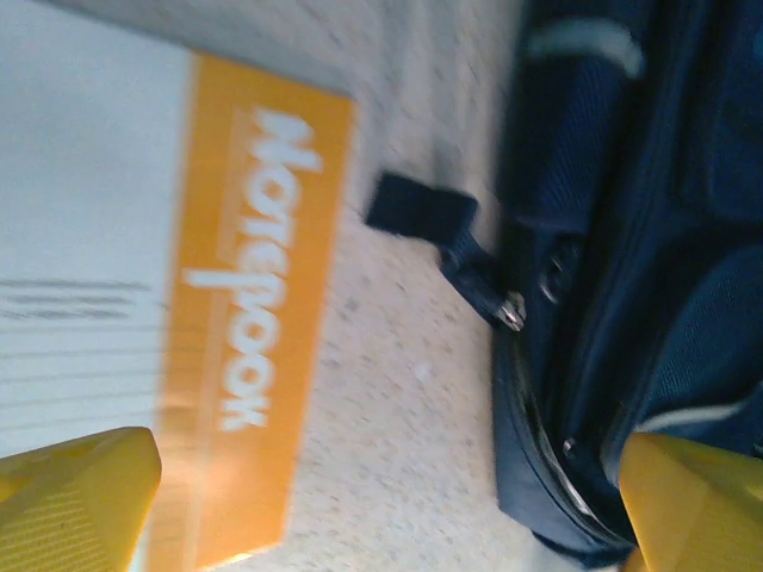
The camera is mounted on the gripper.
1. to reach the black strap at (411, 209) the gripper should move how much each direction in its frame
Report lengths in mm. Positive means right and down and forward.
9, -14, 118
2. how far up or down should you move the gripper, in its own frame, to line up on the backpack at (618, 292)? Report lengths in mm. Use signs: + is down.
33
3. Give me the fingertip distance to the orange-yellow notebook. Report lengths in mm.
113
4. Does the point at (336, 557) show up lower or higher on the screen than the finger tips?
lower
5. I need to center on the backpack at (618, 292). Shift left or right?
right
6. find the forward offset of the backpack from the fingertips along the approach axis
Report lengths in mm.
134
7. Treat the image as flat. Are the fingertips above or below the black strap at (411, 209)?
below
